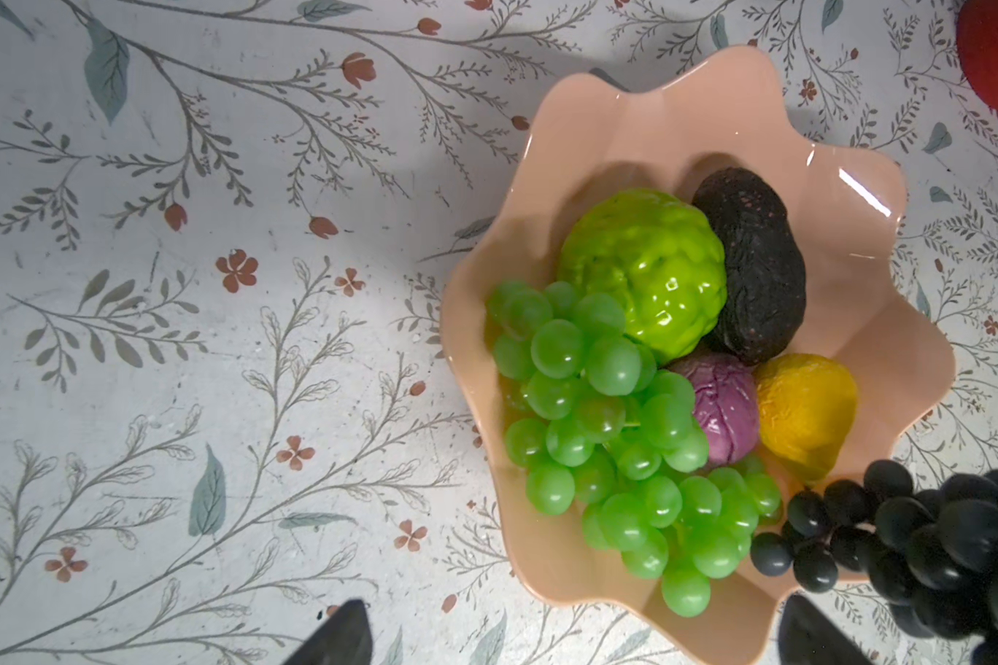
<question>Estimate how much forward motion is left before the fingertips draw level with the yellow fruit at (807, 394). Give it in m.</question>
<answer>It's 0.134 m.</answer>
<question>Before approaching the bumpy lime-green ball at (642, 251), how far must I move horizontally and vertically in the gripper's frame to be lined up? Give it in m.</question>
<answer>Shift 0.030 m right and 0.032 m up.</answer>
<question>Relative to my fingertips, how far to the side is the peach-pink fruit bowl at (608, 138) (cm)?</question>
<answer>From here, 1.9 cm right.</answer>
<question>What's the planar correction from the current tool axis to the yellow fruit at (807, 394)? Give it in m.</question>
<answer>The gripper should go 0.113 m right and 0.035 m down.</answer>
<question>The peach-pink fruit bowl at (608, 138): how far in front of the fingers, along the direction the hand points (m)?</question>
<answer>Close to 0.178 m.</answer>
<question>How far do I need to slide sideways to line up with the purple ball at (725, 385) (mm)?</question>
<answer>It's 70 mm right.</answer>
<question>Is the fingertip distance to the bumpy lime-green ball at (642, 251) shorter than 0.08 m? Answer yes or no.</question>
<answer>No.</answer>
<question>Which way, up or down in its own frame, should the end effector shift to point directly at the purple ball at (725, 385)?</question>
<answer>For pointing at the purple ball at (725, 385), the required vertical shift in the gripper's frame is down.</answer>
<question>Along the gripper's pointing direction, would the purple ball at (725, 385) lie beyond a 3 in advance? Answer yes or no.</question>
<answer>Yes.</answer>
